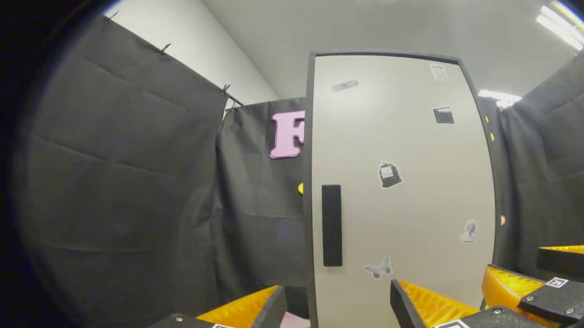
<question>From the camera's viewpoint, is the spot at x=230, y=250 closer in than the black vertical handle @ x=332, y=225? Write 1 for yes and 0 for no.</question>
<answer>0</answer>
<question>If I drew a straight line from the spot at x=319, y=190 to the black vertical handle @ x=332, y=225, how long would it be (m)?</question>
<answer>About 0.075 meters, straight-line.</answer>
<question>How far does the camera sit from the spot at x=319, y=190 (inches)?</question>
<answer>It's 14.4 inches away.</answer>
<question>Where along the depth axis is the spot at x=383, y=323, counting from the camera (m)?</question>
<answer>Its depth is about 0.259 meters.</answer>
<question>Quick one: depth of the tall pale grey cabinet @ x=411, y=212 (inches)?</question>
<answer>Somewhere near 12.2 inches.</answer>
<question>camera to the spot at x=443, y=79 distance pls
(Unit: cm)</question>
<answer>Estimated at 36.5 centimeters.</answer>
